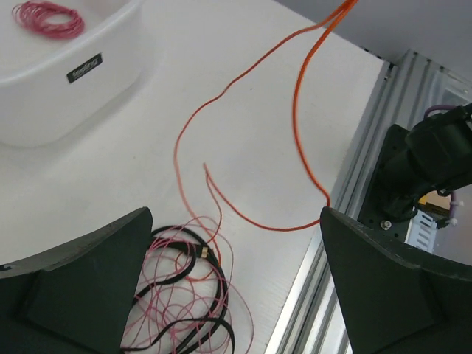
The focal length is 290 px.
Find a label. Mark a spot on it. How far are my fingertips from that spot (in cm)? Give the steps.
Where the fingertips would meet: pixel (234, 214), depth ~ 14.9 cm
Label: pixel (94, 62), depth ~ 30.9 cm
Forward = object depth - fingertip depth = 30.9 - 14.9 = 16.0 cm
Right of the fingertips ~ -15.4 cm
Down from the fingertips ~ -14.6 cm
Straight-line distance = sqrt(forward**2 + right**2 + down**2) = sqrt(16.0**2 + (-15.4)**2 + (-14.6)**2) = 26.6 cm
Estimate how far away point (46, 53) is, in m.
0.413
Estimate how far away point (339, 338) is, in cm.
34.4
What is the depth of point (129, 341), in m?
0.301
